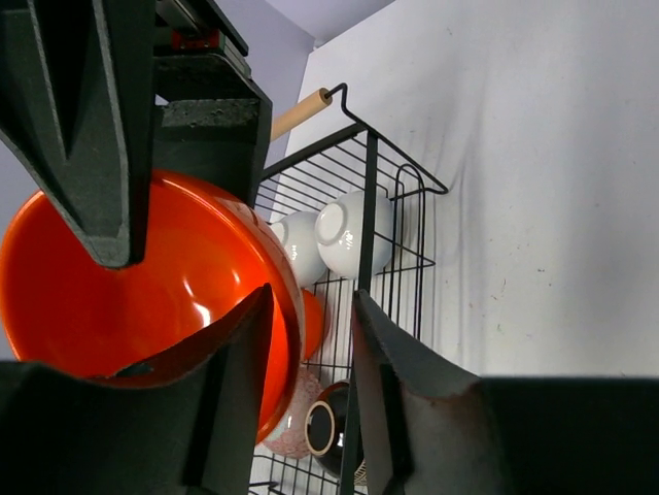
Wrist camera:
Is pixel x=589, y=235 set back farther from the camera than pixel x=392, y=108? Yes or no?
no
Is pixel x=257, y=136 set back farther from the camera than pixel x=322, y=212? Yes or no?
no
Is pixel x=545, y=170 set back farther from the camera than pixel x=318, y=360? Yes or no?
no
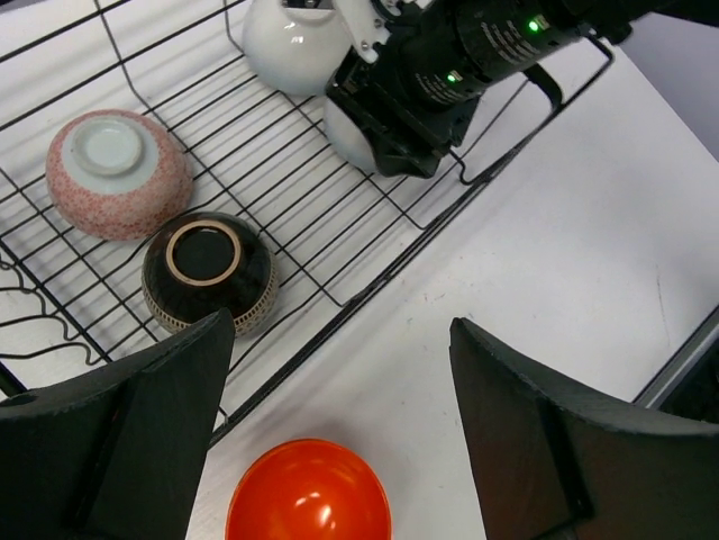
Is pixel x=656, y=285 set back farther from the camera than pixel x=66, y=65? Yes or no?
yes
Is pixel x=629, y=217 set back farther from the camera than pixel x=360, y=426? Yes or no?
yes
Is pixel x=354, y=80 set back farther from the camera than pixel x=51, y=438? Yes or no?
yes
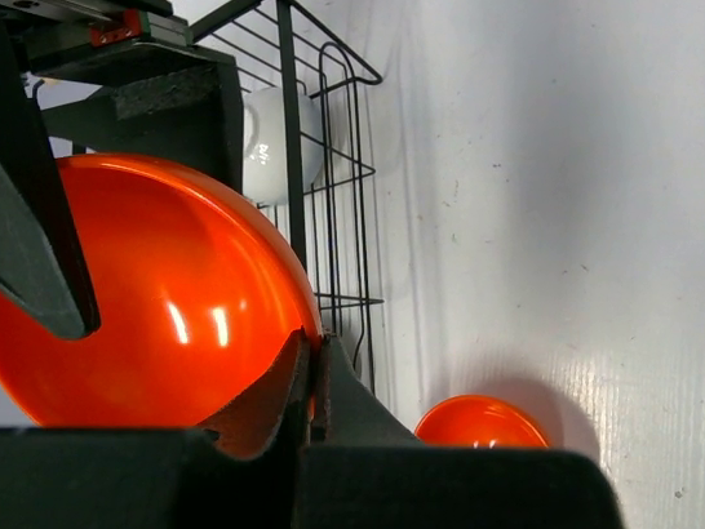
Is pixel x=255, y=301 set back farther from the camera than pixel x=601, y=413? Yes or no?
no
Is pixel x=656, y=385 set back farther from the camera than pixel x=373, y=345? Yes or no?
no
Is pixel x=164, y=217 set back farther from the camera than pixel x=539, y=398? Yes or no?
no
